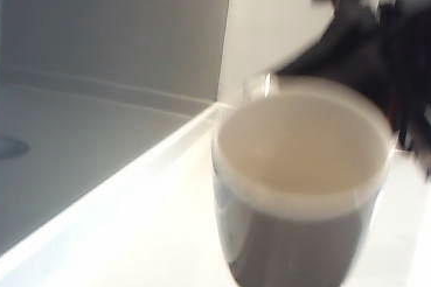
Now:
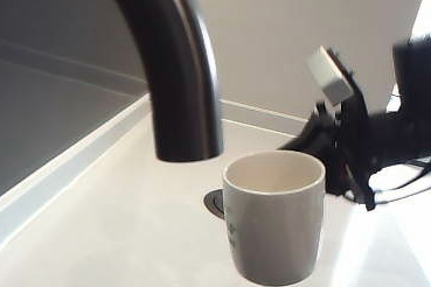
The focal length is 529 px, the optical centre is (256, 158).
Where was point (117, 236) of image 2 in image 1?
[197, 236]
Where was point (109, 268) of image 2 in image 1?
[194, 264]
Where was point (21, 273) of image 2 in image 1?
[112, 269]
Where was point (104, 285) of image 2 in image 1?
[192, 278]
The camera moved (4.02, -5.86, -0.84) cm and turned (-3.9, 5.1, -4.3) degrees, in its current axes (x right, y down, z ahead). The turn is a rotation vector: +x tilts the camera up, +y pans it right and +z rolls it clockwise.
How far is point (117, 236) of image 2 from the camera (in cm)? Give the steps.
Match in image 1: (197, 236)
Lens distortion: small
With the camera's turn undone = (197, 236) rotated by (3.9, -5.1, 4.3) degrees = (145, 194)
Disparity in y = 194 - 236 = -42 px
Pixels from centre = 194 - 158 = 36 px
Depth = (focal length * move down - pixels from centre * move ahead) / disparity = (529 * (-5.86) - 36 * (-0.84)) / (-42) = (-3099.94 - (-30.24)) / (-42) = -3069.7 / (-42) = 73.1 cm
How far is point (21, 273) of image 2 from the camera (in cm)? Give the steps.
Match in image 1: (112, 269)
Lens distortion: small
With the camera's turn undone = (112, 269) rotated by (3.9, -5.1, 4.3) degrees = (55, 222)
Disparity in y = 222 - 273 = -51 px
Pixels from centre = 222 - 158 = 64 px
Depth = (focal length * move down - pixels from centre * move ahead) / disparity = (529 * (-5.86) - 64 * (-0.84)) / (-51) = (-3099.94 - (-53.76)) / (-51) = -3046.18 / (-51) = 59.7 cm
